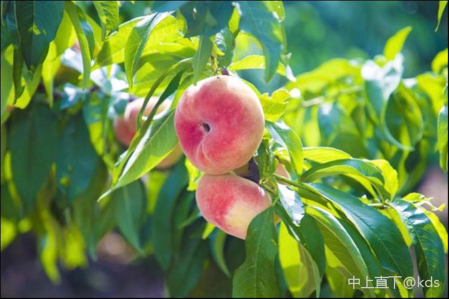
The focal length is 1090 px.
Could a parallel gripper set to 0.12 metres close around the red blushed peach at (x=219, y=124)? Write 1 for yes and 0 for no. 1
Does a 0.05 metres opening suffice to grasp the green leaf at (x=154, y=130) across its width? Write 1 for yes and 0 for no. 1
Between the dark green leaf at (x=167, y=214) and the green leaf at (x=154, y=130), which is nearer the lens? the green leaf
